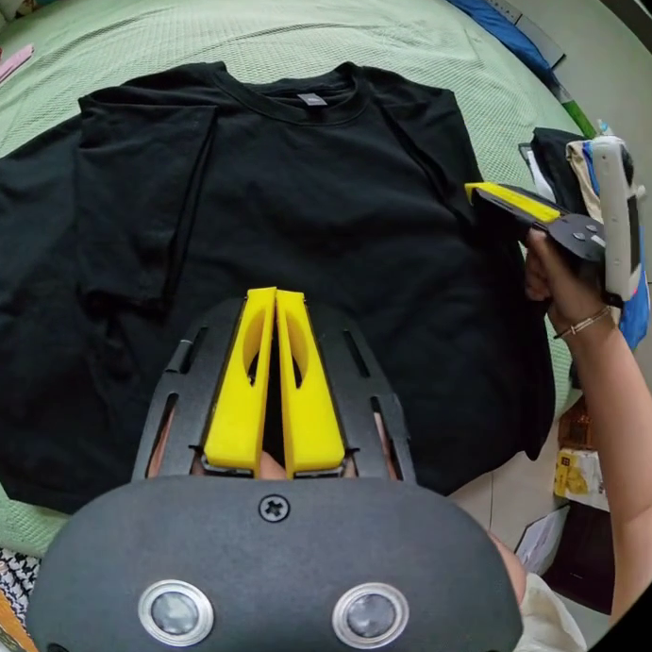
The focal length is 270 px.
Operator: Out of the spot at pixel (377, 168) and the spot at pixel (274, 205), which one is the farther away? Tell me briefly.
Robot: That would be the spot at pixel (377, 168).
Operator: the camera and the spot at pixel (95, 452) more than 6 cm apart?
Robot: yes
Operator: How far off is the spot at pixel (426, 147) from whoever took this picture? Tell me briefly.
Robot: Approximately 31.6 cm.
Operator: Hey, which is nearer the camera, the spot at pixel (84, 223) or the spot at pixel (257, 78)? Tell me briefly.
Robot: That would be the spot at pixel (84, 223).
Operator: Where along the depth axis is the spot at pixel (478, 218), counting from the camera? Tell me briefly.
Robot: Approximately 31.8 cm.
